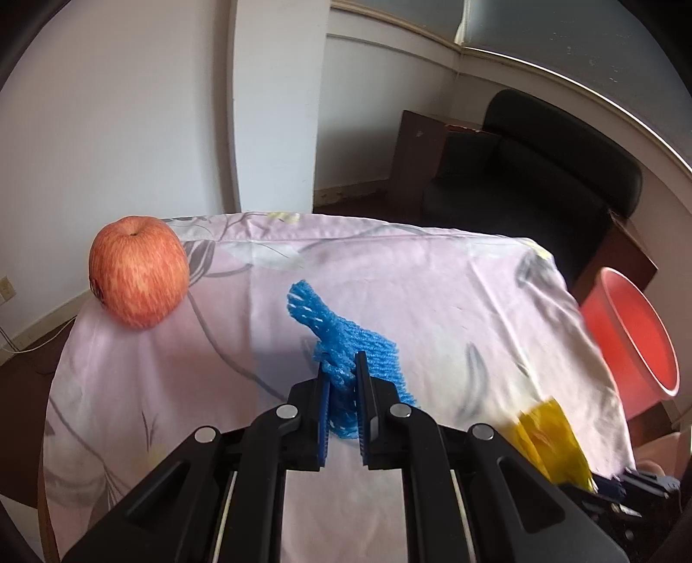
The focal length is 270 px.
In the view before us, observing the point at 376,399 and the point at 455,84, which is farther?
the point at 455,84

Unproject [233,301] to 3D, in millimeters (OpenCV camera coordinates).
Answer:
(-83, 6, 187)

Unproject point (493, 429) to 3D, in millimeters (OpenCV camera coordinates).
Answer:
(46, 42, 65)

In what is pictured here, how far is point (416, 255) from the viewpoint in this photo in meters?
0.24

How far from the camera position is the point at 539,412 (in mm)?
124

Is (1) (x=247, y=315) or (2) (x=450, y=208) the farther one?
(2) (x=450, y=208)

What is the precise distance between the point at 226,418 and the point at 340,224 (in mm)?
190

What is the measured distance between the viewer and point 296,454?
0.07 metres

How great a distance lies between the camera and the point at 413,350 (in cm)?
17.9

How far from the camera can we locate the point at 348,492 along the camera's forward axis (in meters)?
0.11

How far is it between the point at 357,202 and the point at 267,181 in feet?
1.99

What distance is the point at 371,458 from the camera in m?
0.07

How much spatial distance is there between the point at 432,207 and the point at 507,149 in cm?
54.9

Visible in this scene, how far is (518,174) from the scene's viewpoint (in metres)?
0.85

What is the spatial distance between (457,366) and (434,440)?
12.4 centimetres

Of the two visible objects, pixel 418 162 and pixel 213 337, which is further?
pixel 418 162

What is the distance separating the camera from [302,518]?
0.10 m

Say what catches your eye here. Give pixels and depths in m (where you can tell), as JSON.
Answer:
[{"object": "apple", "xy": [139, 273], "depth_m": 0.129}, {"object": "blue foam net", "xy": [346, 342]}]
